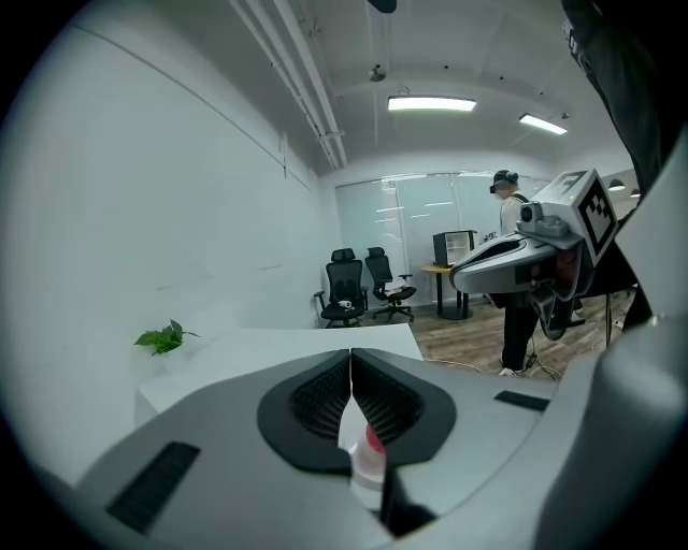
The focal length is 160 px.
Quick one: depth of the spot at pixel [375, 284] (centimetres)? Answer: About 250.0 centimetres from the camera.
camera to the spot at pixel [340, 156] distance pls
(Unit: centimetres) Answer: Depth: 240.9 centimetres.
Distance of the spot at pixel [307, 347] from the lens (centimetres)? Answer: About 60.2 centimetres.
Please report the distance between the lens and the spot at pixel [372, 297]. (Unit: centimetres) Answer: Maybe 285.5 centimetres.
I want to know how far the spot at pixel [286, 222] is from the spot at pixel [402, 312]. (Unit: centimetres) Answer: Looks like 209.2 centimetres.
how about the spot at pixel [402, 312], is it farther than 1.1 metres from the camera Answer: Yes.
